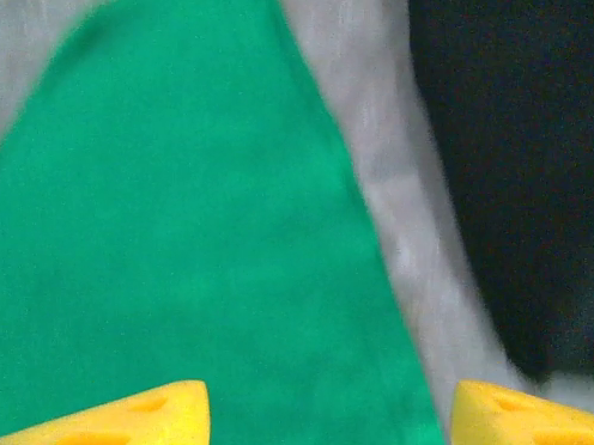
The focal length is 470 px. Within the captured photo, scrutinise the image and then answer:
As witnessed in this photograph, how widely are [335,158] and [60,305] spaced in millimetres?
152

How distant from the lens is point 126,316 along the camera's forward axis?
230mm

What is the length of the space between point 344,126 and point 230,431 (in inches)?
6.04

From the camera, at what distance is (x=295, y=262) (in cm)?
22.1

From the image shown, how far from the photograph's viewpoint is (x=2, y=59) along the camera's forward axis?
0.254 m

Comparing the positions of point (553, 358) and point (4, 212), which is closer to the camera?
point (553, 358)

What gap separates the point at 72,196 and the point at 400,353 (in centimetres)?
17.7

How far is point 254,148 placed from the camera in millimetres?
229

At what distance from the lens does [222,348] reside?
0.727 ft

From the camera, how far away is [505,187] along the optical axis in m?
0.167

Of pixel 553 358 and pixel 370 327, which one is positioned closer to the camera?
pixel 553 358

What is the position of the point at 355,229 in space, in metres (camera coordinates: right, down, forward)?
(0.027, 0.003, 0.219)

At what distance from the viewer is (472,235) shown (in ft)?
0.586

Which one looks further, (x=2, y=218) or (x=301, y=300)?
(x=2, y=218)

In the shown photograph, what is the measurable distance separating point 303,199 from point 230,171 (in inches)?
1.51

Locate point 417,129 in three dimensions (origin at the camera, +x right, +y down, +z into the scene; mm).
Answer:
(57, -44, 219)

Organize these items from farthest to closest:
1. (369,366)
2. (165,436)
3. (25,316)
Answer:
1. (25,316)
2. (369,366)
3. (165,436)

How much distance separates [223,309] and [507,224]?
13.1cm

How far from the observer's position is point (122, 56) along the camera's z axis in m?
0.243

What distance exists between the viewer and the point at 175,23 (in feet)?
0.787

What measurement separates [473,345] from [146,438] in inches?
6.94

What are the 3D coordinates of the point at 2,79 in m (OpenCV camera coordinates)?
(-0.153, -0.075, 0.254)

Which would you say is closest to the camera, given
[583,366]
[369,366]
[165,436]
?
[165,436]
